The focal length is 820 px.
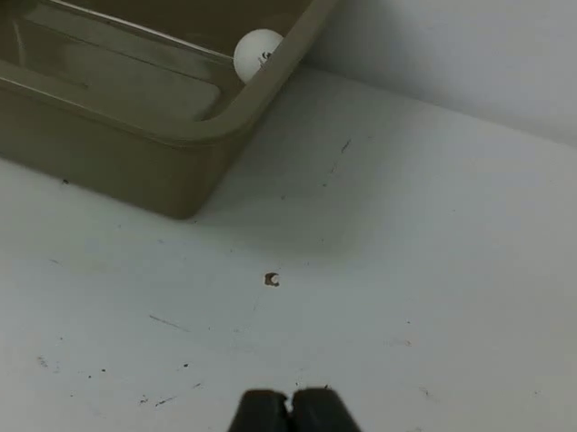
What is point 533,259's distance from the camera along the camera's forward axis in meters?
0.490

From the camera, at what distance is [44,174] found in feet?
1.608

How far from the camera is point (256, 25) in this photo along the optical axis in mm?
576

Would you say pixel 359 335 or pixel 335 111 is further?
pixel 335 111

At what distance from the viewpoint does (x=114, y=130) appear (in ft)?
1.366

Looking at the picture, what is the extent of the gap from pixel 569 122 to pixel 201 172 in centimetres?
27.2

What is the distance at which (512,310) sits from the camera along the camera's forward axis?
458mm

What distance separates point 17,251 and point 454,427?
0.247m

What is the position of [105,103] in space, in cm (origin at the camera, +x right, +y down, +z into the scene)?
(-8.9, -5.5, 40.2)

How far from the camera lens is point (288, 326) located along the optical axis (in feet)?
1.416

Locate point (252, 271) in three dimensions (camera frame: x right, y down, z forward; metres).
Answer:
(-0.020, 0.031, 0.456)

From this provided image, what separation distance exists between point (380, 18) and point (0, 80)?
270mm

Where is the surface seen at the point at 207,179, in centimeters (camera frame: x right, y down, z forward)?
(-4.5, -2.0, 45.3)

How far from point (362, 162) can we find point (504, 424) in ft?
0.649

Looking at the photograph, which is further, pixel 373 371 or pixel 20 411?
pixel 373 371

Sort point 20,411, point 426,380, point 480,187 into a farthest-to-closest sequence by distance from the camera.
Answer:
point 480,187, point 426,380, point 20,411

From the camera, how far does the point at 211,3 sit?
58.0 centimetres

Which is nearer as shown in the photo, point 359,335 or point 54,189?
point 359,335

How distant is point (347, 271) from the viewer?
46.5 cm

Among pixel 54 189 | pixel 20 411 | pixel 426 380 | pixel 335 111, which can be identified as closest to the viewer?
pixel 20 411

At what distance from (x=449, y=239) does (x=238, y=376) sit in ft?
0.535

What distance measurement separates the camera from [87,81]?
0.560 metres

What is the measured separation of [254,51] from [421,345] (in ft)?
0.759
